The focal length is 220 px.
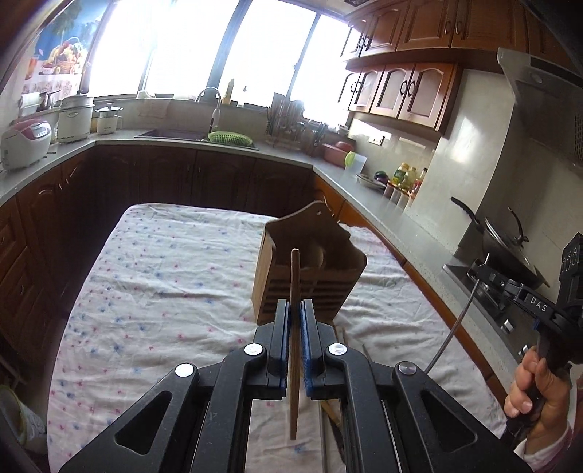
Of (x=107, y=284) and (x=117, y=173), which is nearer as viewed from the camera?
(x=107, y=284)

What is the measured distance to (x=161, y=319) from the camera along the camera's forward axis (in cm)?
27.4

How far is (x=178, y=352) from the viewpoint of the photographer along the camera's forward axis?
245 millimetres

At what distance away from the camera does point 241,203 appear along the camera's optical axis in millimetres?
1358

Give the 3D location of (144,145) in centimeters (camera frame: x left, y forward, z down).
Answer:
(85.3, 95.4, -58.4)

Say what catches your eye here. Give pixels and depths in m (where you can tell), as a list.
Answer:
- wooden chopstick (294, 277)
- cloth-covered counter (153, 291): 0.306 m

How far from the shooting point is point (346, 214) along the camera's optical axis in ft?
3.23

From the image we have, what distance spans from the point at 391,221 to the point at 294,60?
169.4 cm

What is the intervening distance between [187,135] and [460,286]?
1703mm

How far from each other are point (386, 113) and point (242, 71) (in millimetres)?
1229

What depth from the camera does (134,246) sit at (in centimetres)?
37.1

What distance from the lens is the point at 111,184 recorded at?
3.265ft

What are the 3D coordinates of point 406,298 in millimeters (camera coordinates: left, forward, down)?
(-275, 501, 124)

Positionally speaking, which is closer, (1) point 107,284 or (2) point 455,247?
(1) point 107,284

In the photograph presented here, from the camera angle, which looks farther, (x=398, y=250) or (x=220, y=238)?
(x=398, y=250)

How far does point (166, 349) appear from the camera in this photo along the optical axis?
240mm

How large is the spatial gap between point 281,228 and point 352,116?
2067mm

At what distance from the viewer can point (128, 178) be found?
1.02 m
